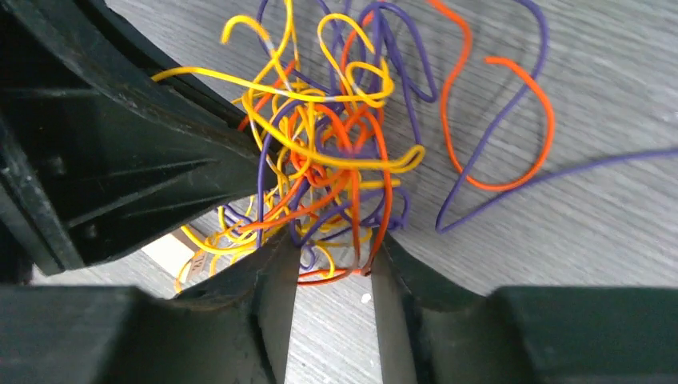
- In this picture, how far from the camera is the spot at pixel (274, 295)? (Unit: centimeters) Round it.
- 9 cm
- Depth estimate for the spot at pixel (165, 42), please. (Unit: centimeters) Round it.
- 17 cm
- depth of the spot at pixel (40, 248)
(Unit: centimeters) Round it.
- 10 cm
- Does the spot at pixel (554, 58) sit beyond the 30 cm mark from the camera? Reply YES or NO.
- NO
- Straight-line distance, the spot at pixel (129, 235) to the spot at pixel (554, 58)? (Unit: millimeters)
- 156 mm
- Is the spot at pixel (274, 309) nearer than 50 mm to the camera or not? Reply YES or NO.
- NO
